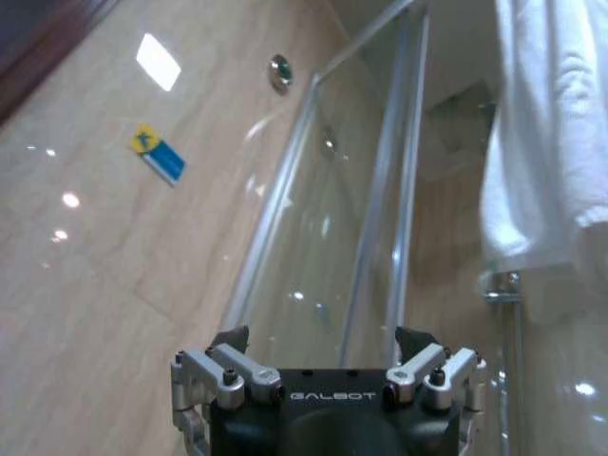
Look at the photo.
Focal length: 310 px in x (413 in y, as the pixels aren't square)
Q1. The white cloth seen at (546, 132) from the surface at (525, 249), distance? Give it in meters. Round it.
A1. 0.13 meters

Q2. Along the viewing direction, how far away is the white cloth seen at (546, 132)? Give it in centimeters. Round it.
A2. 44 centimeters

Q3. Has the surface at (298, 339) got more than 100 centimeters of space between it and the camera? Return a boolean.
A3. false

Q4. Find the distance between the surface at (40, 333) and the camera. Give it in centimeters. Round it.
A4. 53 centimeters

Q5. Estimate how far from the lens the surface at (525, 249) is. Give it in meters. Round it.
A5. 0.45 meters

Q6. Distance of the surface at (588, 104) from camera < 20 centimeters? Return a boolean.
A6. false

